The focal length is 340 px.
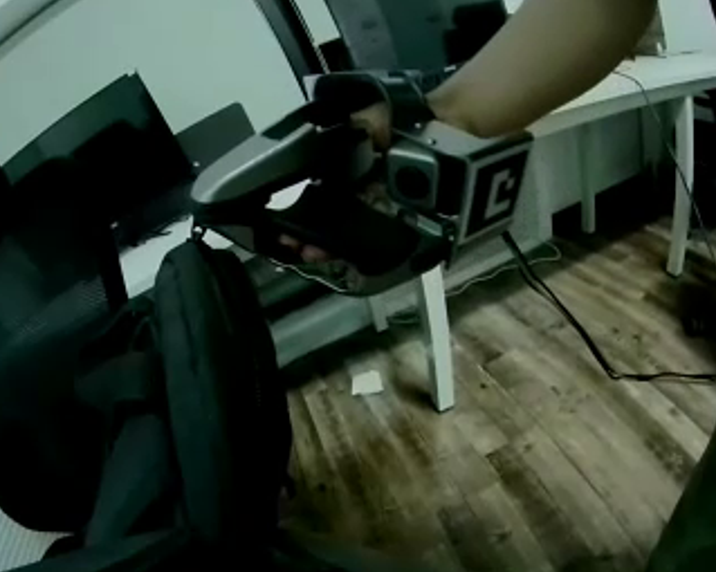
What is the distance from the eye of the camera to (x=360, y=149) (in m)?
0.210

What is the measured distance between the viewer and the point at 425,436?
1099 mm

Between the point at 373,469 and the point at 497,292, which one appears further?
the point at 497,292

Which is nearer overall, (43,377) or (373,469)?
(43,377)

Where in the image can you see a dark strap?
(214,449)

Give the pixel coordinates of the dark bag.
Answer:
(221,391)

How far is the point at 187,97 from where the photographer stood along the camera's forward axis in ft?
4.031

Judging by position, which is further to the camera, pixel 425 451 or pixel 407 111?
pixel 425 451

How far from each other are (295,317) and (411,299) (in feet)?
1.916

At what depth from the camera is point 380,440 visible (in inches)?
44.26

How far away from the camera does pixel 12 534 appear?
1.367ft

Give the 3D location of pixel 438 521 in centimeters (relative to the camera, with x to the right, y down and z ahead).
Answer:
(26.5, 61.2, 83.2)

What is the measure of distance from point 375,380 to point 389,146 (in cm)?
128.4

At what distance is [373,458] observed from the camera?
3.487 feet

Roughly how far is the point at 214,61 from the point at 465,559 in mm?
1864

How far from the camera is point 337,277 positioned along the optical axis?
20.9cm

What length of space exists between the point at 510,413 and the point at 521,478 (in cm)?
23.4

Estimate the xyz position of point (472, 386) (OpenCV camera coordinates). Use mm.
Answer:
(420, 340, 1238)

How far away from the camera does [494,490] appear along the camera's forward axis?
879 mm
